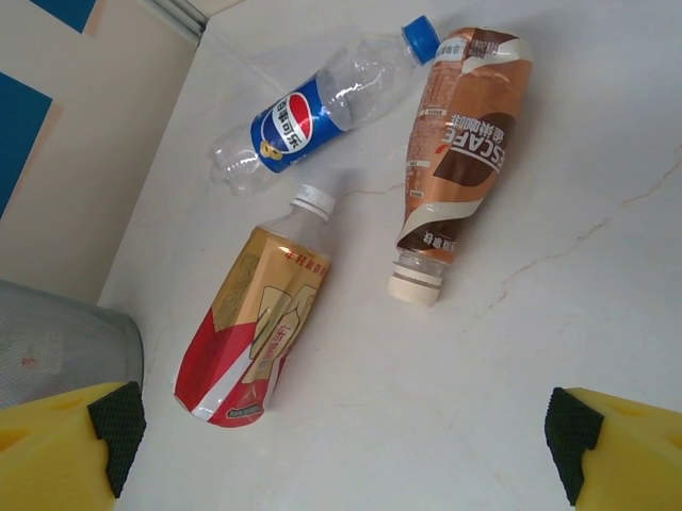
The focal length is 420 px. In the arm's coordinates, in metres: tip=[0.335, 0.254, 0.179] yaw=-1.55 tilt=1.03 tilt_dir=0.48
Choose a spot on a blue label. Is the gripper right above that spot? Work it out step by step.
Blue label: pixel (296, 125)
Where the gripper would land: (535, 424)
Error right in the image ≈ -0.133 m
Error up in the image ≈ 0.228 m
Image right, in the arm's axes = (cos(yaw), sin(yaw)) = (cos(-1.55), sin(-1.55)) = (0.021, -1.000)
Image up, in the arm's axes = (-sin(yaw), cos(yaw)) = (1.000, 0.021)
Move = error right × image right + error up × image up = -0.133 × (0.021, -1.000) + 0.228 × (1.000, 0.021) = (0.225, 0.138) m
Goal = tip + move = (0.335, 0.254) + (0.225, 0.138) = (0.560, 0.392) m
Length of the move = √(0.225² + 0.138²) = 0.264 m
Lined up (within 0.02 m)? 0.264 ≥ 0.02, so no
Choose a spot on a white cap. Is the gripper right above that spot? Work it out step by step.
White cap: pixel (313, 199)
Where the gripper would land: (535, 424)
Error right in the image ≈ -0.119 m
Error up in the image ≈ 0.156 m
Image right, in the arm's axes = (cos(yaw), sin(yaw)) = (cos(-1.55), sin(-1.55)) = (0.021, -1.000)
Image up, in the arm's axes = (-sin(yaw), cos(yaw)) = (1.000, 0.021)
Move = error right × image right + error up × image up = -0.119 × (0.021, -1.000) + 0.156 × (1.000, 0.021) = (0.154, 0.122) m
Goal = tip + move = (0.335, 0.254) + (0.154, 0.122) = (0.489, 0.376) m
Length of the move = √(0.154² + 0.122²) = 0.196 m
Lined up (within 0.02 m)? 0.196 ≥ 0.02, so no
